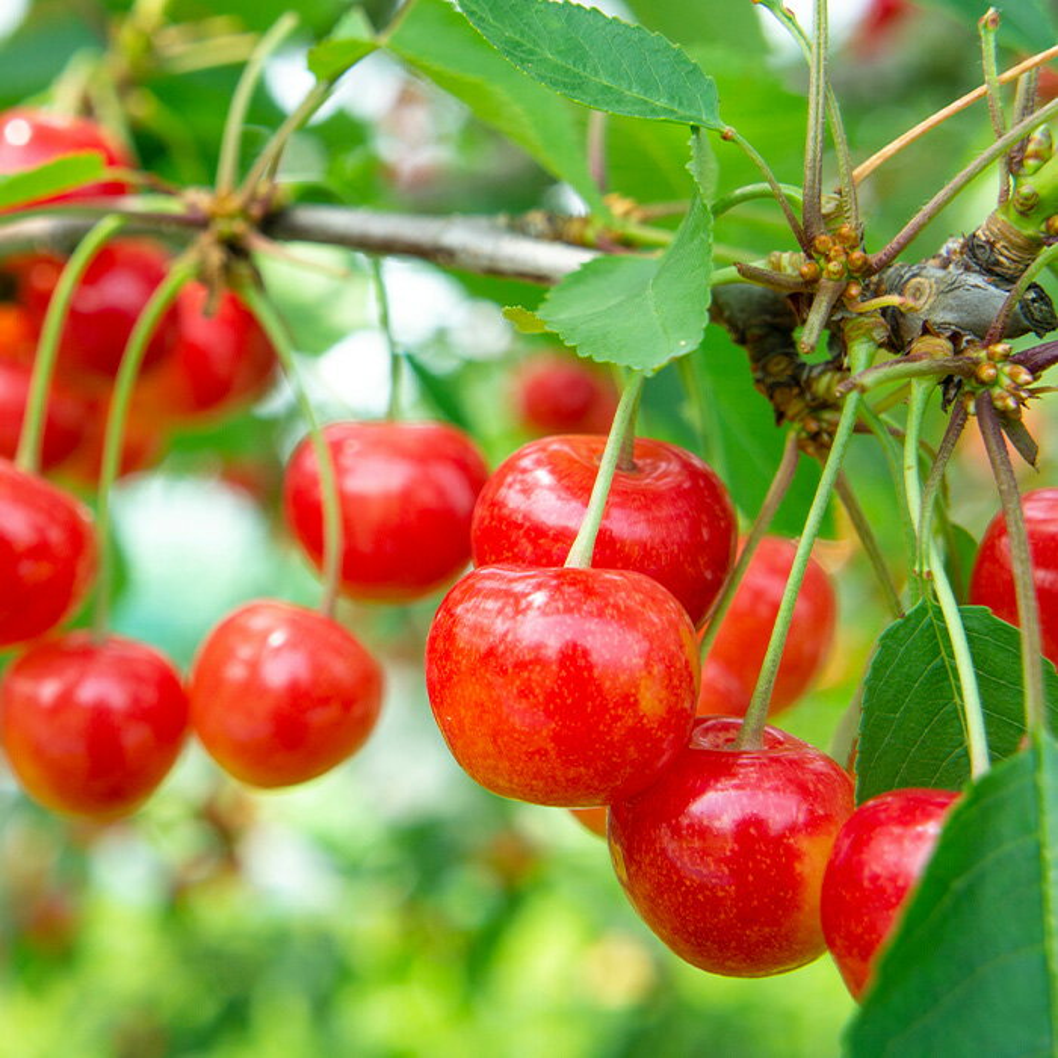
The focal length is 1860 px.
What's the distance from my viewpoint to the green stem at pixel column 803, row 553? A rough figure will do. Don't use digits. One hundred sixty-six millimetres
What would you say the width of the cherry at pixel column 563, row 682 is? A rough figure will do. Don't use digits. Twenty-three millimetres
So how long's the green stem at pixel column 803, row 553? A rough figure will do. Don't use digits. Thirty-eight millimetres
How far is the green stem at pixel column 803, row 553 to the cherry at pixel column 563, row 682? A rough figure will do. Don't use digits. Twenty-six millimetres
